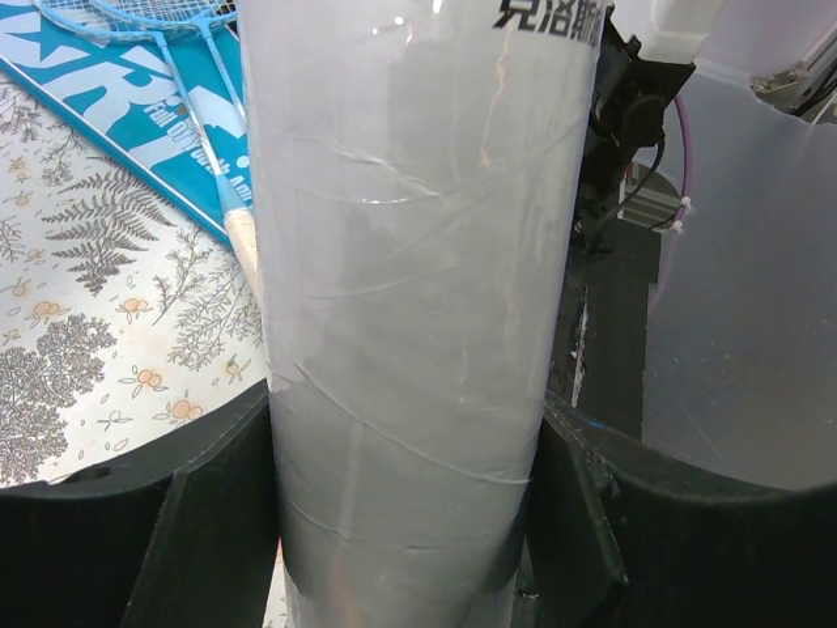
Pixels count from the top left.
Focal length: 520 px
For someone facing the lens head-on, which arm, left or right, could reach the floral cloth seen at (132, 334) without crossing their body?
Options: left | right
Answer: right
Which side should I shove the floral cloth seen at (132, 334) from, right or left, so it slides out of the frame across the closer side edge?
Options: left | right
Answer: right
